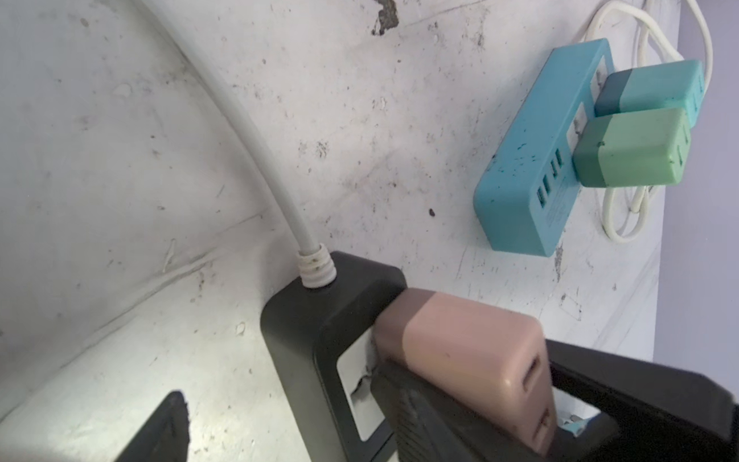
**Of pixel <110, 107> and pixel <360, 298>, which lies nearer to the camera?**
Pixel <110, 107>

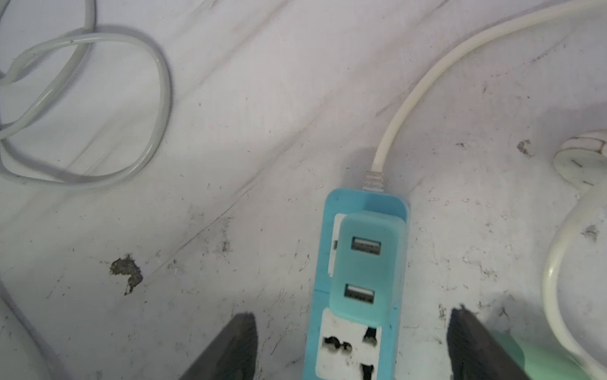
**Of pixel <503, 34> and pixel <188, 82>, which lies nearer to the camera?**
Pixel <503, 34>

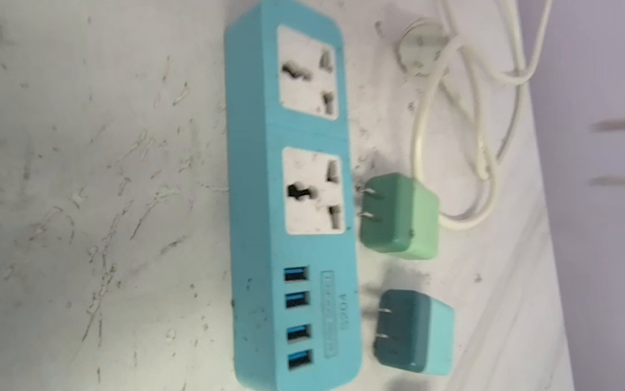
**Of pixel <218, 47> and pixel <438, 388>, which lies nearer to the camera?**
Pixel <218, 47>

